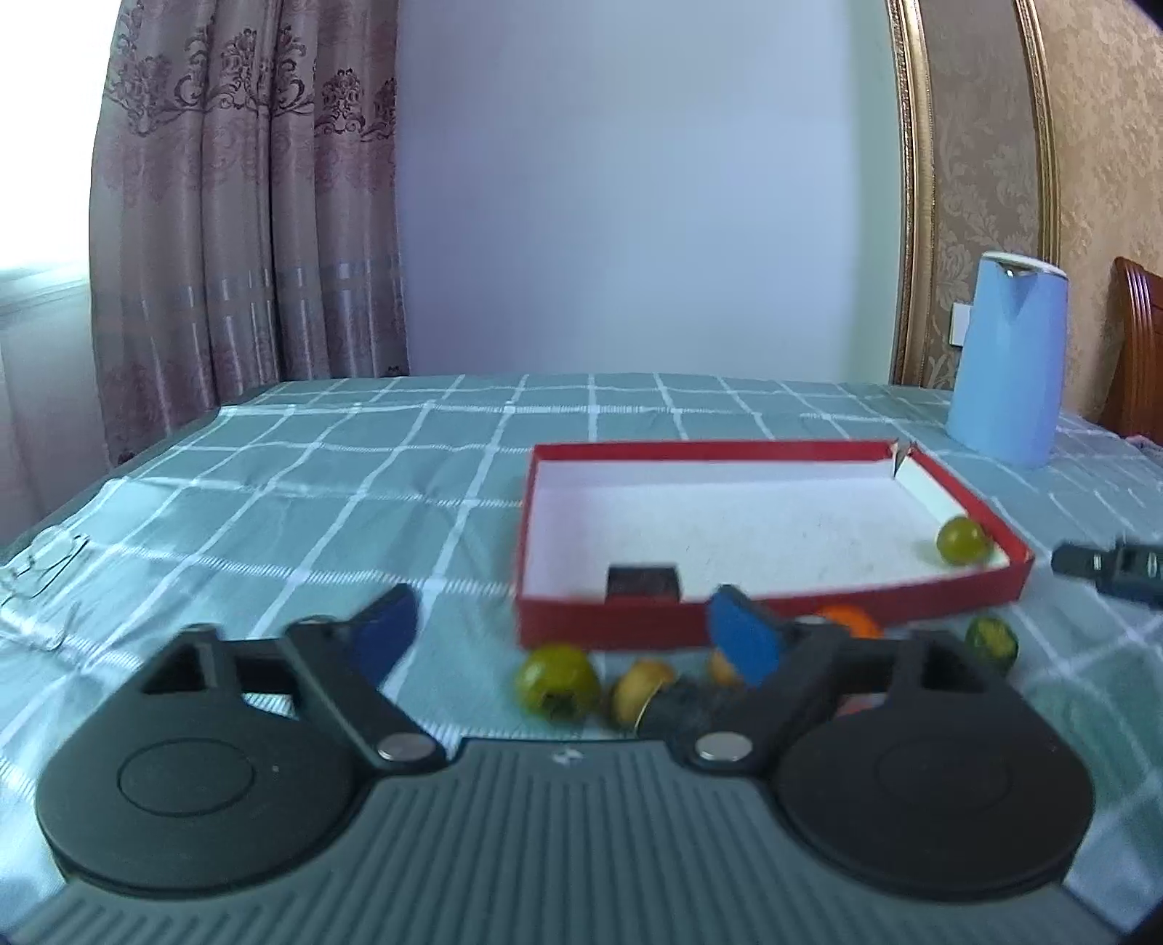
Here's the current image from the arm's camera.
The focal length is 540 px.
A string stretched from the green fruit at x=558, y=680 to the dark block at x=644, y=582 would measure 0.066 m.
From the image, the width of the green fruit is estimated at 0.033 m.
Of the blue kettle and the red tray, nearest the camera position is the red tray.
